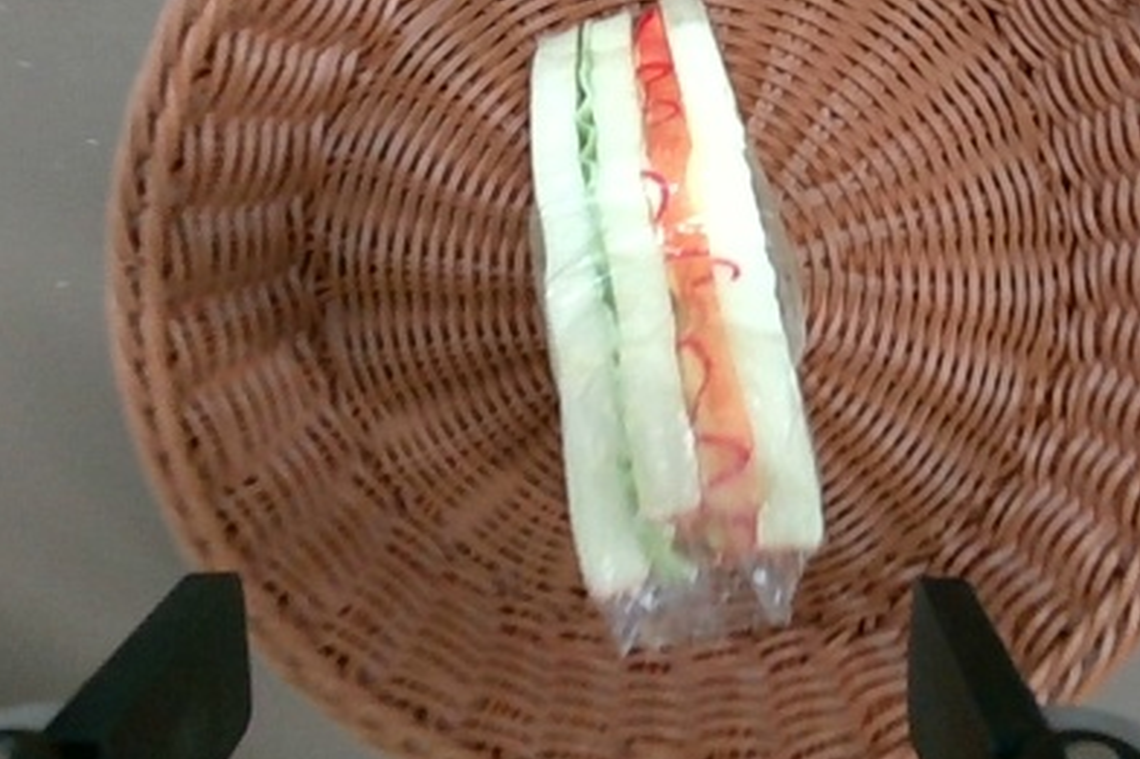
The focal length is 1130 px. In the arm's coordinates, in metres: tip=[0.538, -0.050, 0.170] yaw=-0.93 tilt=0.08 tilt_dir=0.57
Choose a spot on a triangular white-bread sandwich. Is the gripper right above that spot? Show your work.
Triangular white-bread sandwich: at (670, 306)
Where the gripper would land: (604, 483)
Error right in the picture ~ 0.013 m
Error up in the picture ~ 0.030 m
Picture right, in the arm's axes = (cos(yaw), sin(yaw)) = (cos(-0.93), sin(-0.93)) = (0.598, -0.802)
Picture up, in the arm's axes = (-sin(yaw), cos(yaw)) = (0.802, 0.598)
Move = error right * picture right + error up * picture up = 0.013 * (0.598, -0.802) + 0.030 * (0.802, 0.598) = (0.032, 0.008) m
New position = tip + move = (0.538, -0.050) + (0.032, 0.008) = (0.570, -0.042) m
Distance to move = sqrt(0.032**2 + 0.008**2) = 0.033 m
Lined up (within 0.02 m)? 0.033 >= 0.02, so no
